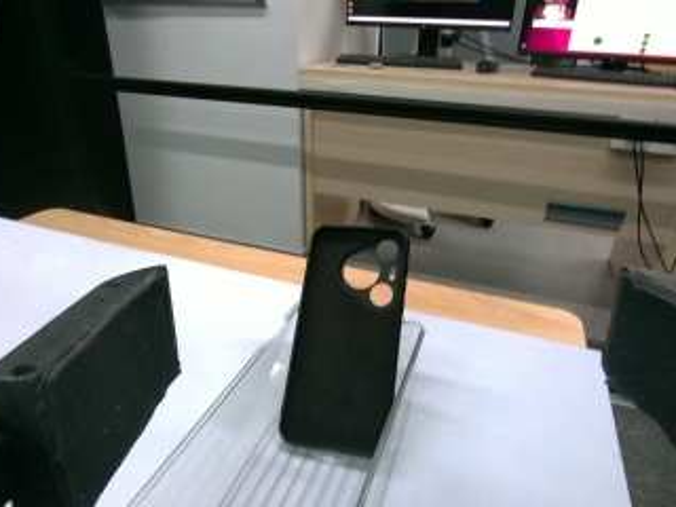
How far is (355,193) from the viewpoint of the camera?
63.66 inches

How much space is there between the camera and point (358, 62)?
1559mm

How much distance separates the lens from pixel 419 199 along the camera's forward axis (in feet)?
5.047

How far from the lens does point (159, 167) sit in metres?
1.827

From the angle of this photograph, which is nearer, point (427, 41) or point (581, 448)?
point (581, 448)

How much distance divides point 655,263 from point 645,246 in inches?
2.47

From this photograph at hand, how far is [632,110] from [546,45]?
0.499 m

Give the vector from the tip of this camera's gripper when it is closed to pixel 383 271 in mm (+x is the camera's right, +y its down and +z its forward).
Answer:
(24, 7, 241)

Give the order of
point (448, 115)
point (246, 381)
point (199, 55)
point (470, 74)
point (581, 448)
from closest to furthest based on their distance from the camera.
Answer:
point (246, 381)
point (581, 448)
point (448, 115)
point (470, 74)
point (199, 55)

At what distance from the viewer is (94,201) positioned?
1604 millimetres

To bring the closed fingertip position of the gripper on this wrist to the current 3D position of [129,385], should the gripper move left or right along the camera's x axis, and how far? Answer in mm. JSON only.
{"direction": "left", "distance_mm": 46}

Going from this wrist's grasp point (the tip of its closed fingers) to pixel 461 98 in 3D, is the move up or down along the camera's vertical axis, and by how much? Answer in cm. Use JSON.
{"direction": "up", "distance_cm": 45.3}

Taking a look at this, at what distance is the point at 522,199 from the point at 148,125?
1.380 m

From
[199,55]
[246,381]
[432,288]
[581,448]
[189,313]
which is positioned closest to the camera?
[246,381]

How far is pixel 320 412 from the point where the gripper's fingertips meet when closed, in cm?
23.5

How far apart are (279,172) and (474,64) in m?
0.788

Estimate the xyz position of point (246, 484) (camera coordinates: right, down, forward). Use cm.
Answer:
(-5.9, 14.8, 29.4)

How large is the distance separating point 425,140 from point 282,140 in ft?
1.628

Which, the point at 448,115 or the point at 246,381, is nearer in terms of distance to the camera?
the point at 246,381

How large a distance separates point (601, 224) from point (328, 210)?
97.1 centimetres

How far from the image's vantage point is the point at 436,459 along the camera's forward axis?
0.313m

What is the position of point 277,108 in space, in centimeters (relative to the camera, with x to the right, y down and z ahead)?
(-20.2, -48.9, 155.3)

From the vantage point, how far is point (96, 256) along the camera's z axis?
0.569 meters

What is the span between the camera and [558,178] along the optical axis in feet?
4.380

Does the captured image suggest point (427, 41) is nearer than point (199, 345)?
No

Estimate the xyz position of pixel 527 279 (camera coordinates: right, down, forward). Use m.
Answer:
(0.741, 0.103, 1.780)

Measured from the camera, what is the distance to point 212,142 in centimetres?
169.1
